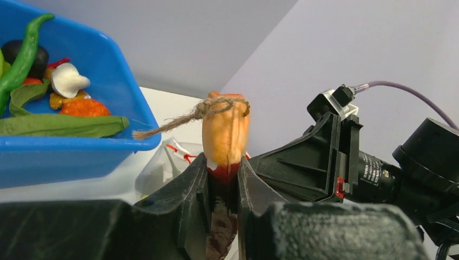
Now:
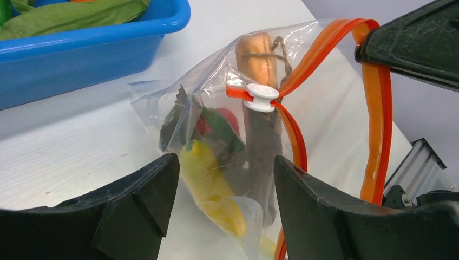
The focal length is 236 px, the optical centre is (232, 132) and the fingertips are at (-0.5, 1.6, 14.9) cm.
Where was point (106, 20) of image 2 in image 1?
[89, 132]
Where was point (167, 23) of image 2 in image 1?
[141, 143]
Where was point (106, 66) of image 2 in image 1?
[74, 168]
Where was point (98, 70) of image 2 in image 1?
[65, 170]
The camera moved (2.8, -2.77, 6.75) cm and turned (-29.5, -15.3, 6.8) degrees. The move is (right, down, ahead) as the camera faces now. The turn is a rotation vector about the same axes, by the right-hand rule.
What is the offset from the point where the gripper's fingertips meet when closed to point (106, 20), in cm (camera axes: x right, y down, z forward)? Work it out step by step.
Match in image 1: (89, 132)
Lens distortion: small
Without the rotation = (89, 132) rotated by (29.5, 15.3, -6.8) degrees = (148, 21)
Shift in x = 148 - 106 = 42 px
Pixels from centre = 148 - 232 = -84 px
Depth = (focal length * move right - pixels from centre * move ahead) / shift = (236 * 2.8 - (-84) * 6.75) / 42 = (660.8 - (-567)) / 42 = 1227.8 / 42 = 29.2 cm
Right of the camera ~ -15.8 cm
Down from the camera ~ -14.1 cm
Offset = (right, down, depth) - fingertips = (-15.8, -14.1, 29.2) - (-0.5, 1.6, 14.9) = (-15.3, -15.7, 14.3) cm
Between the fingers? no
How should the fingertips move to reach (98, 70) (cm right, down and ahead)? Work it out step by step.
Match in image 1: (65, 170)
Lens distortion: small
Without the rotation = (65, 170) rotated by (29.5, 15.3, -6.8) degrees = (141, 62)
Shift in x = 141 - 98 = 43 px
Pixels from centre = 141 - 232 = -91 px
Depth = (focal length * move right - pixels from centre * move ahead) / shift = (236 * 2.8 - (-91) * 6.75) / 43 = (660.8 - (-614.25)) / 43 = 1275.05 / 43 = 29.7 cm
Right of the camera ~ -17.0 cm
Down from the camera ~ -7.9 cm
Offset = (right, down, depth) - fingertips = (-17.0, -7.9, 29.7) - (-0.5, 1.6, 14.9) = (-16.5, -9.5, 14.8) cm
Between the fingers? no
